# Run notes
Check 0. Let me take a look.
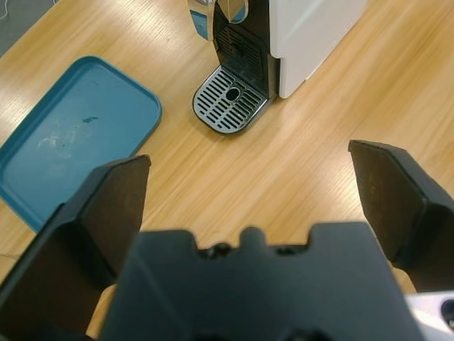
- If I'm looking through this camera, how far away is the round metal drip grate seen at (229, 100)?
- About 33.6 cm
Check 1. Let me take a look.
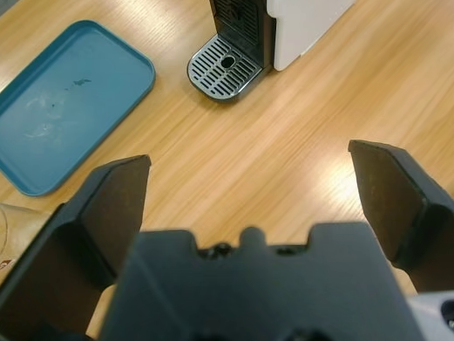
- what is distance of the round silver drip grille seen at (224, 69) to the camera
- About 33.9 cm
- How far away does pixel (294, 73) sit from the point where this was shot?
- About 35.2 cm
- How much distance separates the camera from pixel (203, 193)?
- About 32.8 cm
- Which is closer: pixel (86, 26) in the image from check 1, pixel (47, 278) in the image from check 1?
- Pixel (47, 278) in the image from check 1
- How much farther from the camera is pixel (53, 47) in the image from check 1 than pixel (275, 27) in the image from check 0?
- 19.4 cm
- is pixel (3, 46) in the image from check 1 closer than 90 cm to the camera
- Yes
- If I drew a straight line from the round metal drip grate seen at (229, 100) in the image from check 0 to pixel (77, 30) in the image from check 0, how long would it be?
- About 29.5 cm
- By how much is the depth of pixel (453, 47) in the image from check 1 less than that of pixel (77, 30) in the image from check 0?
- 10.4 cm
